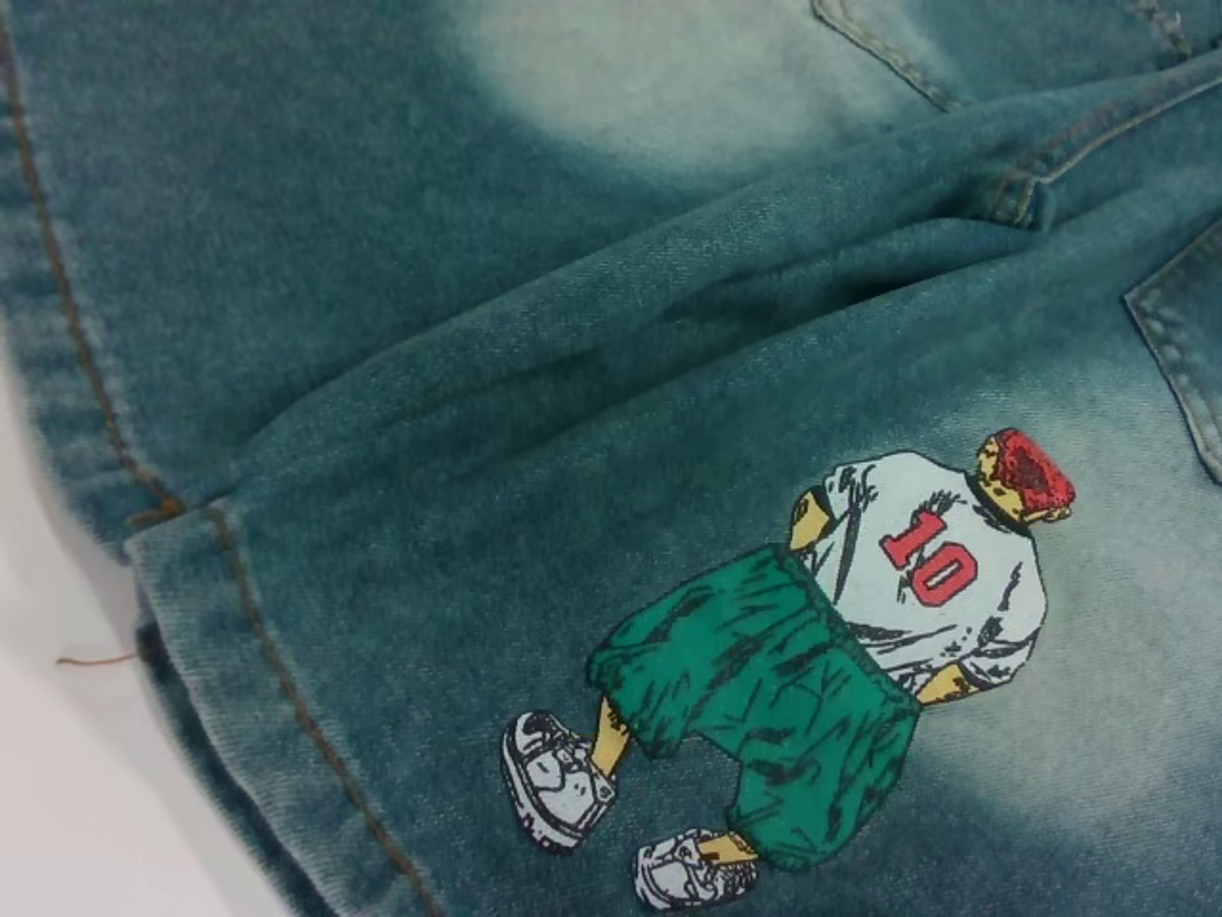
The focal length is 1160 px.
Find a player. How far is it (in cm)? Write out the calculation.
Location: (821, 669)
Edges: (721, 570), (900, 769)
Span in the image = √((900 − 721)² + (769 − 570)²) = 268 px
Actual span ≈ 5.3 cm
Depth = focal length × actual span / span in the image = 1160 × 5.3 / 268 = 22.9 cm
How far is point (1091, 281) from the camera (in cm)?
32.1
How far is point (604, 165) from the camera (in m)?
0.302
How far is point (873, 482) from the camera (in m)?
0.271
